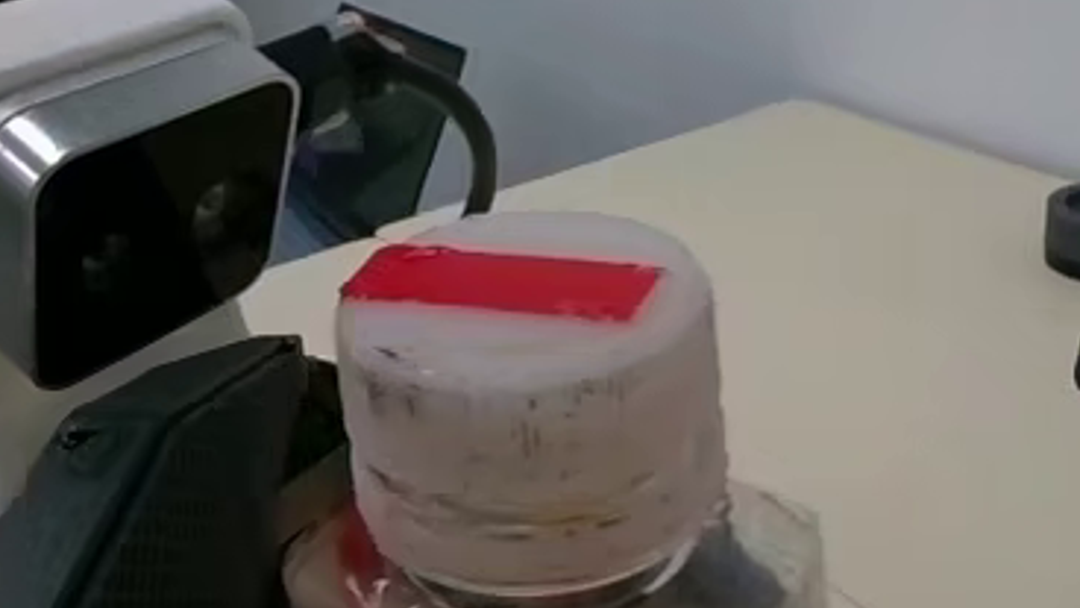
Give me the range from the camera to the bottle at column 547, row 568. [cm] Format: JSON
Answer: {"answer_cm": 10.5}
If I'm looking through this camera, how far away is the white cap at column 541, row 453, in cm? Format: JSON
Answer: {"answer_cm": 9.8}
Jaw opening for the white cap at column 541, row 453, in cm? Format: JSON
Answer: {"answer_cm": 3.5}
